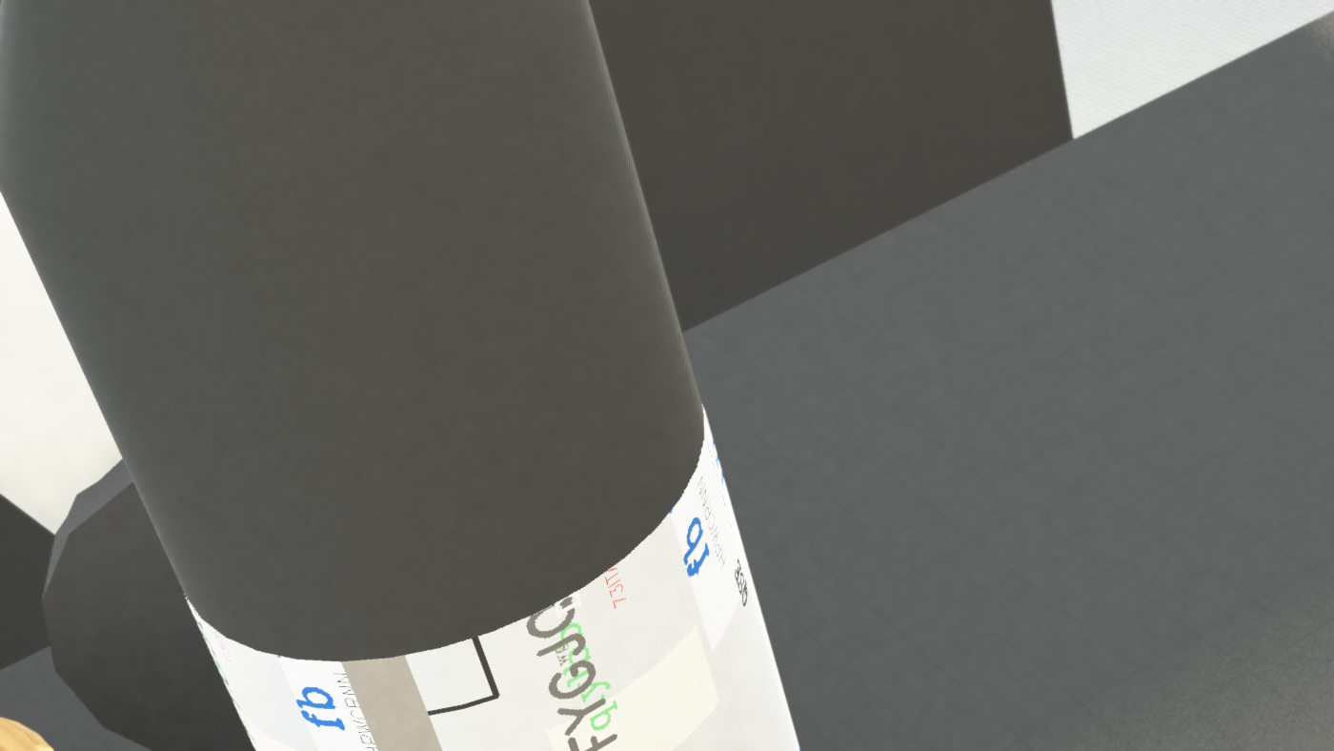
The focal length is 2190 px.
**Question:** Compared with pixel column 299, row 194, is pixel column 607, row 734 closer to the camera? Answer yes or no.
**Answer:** No

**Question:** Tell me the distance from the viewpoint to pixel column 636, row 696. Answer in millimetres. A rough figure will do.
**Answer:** 334 mm

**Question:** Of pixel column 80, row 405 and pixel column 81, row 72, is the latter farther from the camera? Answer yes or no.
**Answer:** No

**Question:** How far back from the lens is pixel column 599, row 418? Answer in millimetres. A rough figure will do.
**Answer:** 314 mm

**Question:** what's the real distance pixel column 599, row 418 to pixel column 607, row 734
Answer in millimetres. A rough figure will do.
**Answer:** 52 mm

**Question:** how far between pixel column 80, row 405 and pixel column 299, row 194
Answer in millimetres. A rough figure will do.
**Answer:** 141 mm

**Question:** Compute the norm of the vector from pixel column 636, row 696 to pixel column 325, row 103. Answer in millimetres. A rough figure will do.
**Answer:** 108 mm

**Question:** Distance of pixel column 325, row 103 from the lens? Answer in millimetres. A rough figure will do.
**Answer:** 276 mm

